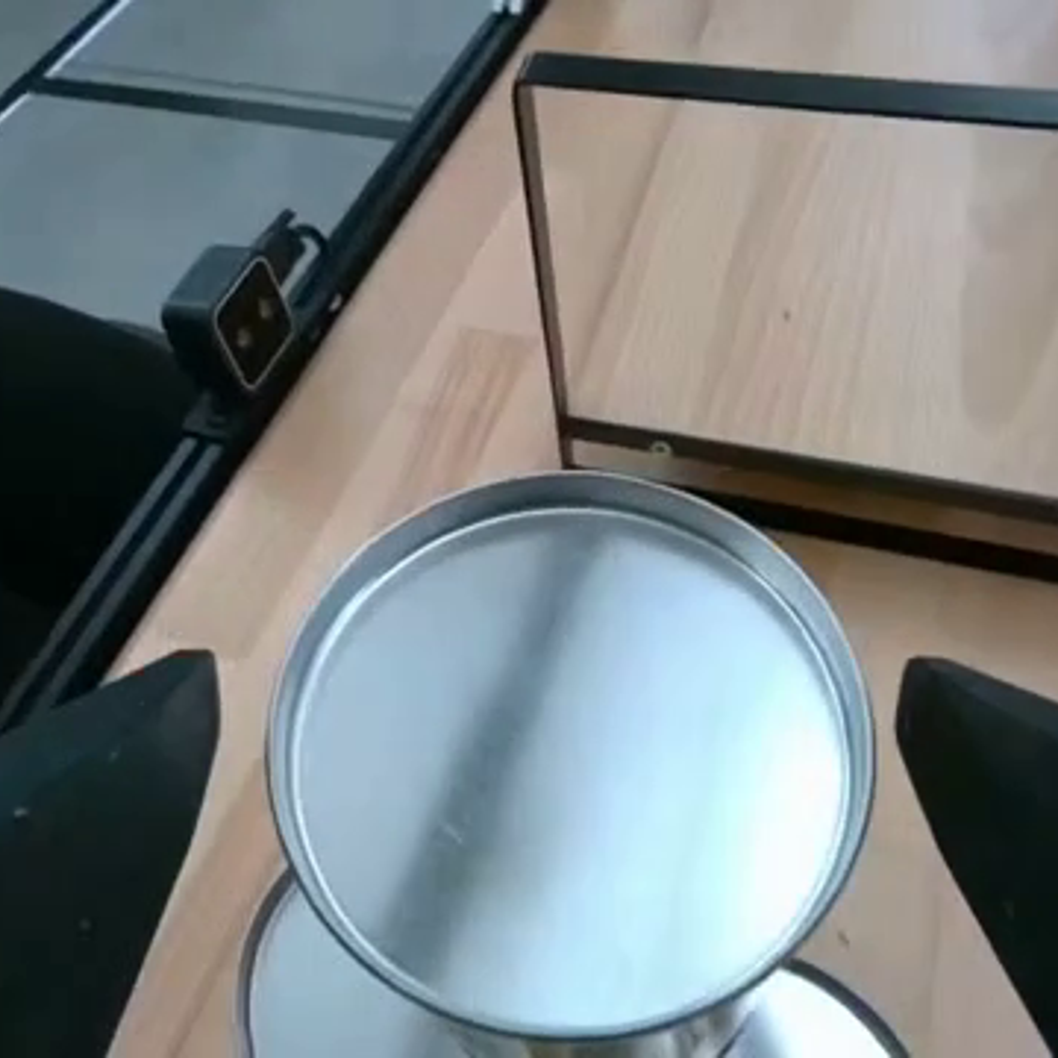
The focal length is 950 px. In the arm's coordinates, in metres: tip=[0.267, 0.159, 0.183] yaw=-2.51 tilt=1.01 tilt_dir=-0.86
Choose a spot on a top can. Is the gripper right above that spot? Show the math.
Top can: pixel (562, 777)
Going straight down, the gripper lands at: (570, 711)
Offset right in the image ≈ -0.001 m
Offset up in the image ≈ -0.009 m
Image right, in the arm's axes = (cos(yaw), sin(yaw)) = (cos(-2.51), sin(-2.51)) = (-0.807, -0.590)
Image up, in the arm's axes = (-sin(yaw), cos(yaw)) = (0.590, -0.807)
Move = offset right × image right + offset up × image up = -0.001 × (-0.807, -0.590) + (-0.009) × (0.590, -0.807) = (-0.005, 0.008) m
Goal = tip + move = (0.267, 0.159) + (-0.005, 0.008) = (0.262, 0.167) m
Length of the move = √((-0.005)² + 0.008²) = 0.009 m
Lined up (within 0.02 m)? 0.009 < 0.02, so yes
